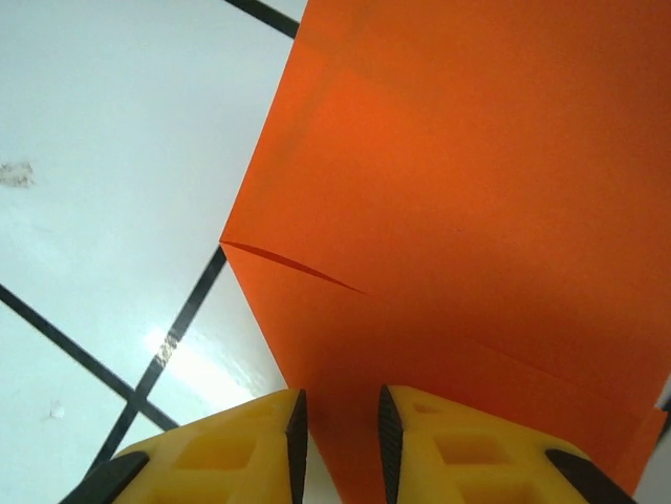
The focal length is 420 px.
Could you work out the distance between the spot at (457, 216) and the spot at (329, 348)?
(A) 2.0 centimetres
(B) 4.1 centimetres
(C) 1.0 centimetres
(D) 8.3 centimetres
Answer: B
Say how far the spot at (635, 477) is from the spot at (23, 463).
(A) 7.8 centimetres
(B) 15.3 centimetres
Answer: B
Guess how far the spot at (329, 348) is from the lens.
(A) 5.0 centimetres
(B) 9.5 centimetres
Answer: B
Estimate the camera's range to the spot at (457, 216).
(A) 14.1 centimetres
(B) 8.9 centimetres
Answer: B
